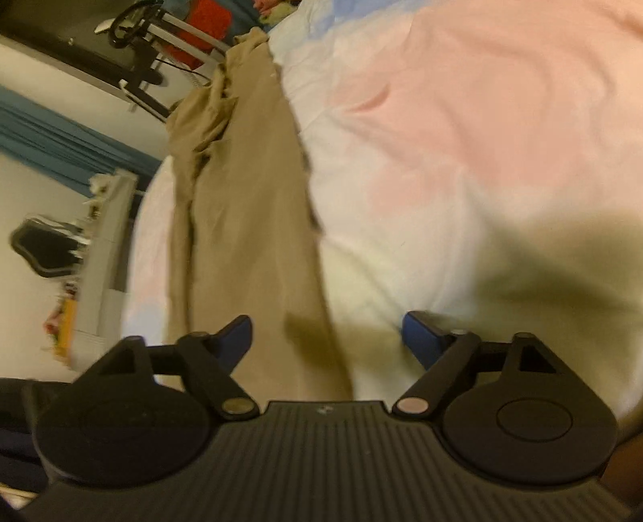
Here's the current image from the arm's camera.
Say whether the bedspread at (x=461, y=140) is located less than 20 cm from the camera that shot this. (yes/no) Yes.
